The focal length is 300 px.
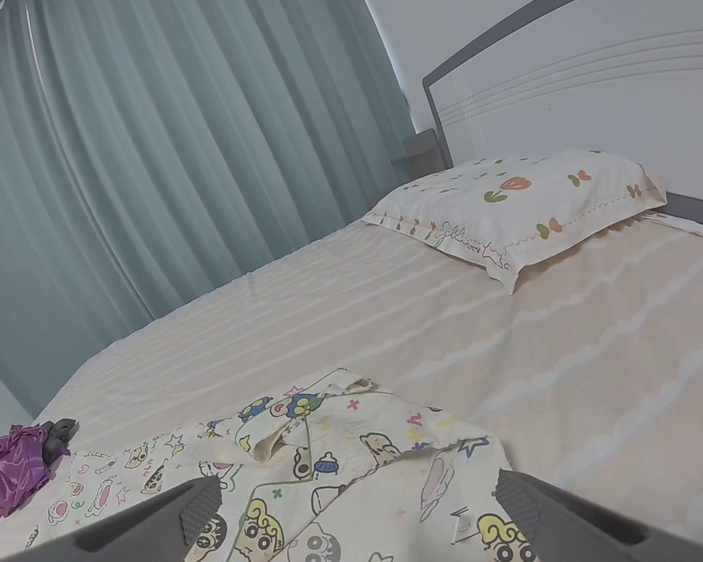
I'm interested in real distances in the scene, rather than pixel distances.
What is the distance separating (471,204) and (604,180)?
23.6 cm

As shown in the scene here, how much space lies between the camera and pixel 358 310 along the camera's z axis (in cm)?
46.3

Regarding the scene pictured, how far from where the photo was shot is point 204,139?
1.288 meters

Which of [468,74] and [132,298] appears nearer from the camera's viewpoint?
[468,74]

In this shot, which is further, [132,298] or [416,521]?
[132,298]

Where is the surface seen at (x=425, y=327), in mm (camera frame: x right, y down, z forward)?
(90, 55, 346)

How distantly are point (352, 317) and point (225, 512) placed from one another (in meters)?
0.316

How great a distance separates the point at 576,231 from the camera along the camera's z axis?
0.372 m

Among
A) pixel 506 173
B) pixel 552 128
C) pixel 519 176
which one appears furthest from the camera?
pixel 552 128

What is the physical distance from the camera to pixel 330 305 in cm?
52.9

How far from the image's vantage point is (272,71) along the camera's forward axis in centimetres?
126.2

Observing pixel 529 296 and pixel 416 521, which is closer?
pixel 416 521

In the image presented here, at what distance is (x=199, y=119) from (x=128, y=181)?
46.7 centimetres

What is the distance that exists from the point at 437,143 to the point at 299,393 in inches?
48.37

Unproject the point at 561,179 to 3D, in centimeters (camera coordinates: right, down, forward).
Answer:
(32.4, -16.9, 40.0)

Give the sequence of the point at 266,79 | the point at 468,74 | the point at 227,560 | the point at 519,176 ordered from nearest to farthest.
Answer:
the point at 227,560 → the point at 519,176 → the point at 468,74 → the point at 266,79

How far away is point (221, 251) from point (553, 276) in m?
1.437

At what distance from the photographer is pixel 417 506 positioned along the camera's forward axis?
0.508ft

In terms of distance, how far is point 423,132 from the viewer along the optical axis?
51.21 inches

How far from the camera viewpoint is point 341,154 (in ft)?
4.860

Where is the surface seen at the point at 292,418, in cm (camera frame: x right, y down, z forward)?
(-5.4, 12.2, 24.5)

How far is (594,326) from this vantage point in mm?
236

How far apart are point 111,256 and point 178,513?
178.4 cm
